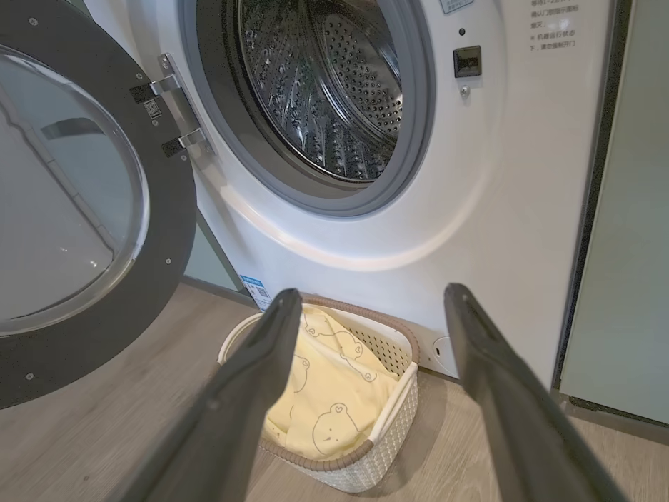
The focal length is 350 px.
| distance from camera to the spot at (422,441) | 49.1 centimeters |
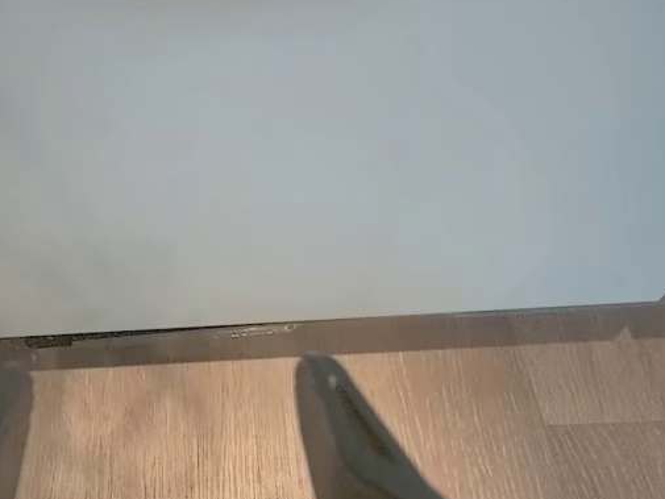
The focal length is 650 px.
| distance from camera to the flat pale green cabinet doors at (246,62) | 21.2 centimeters |
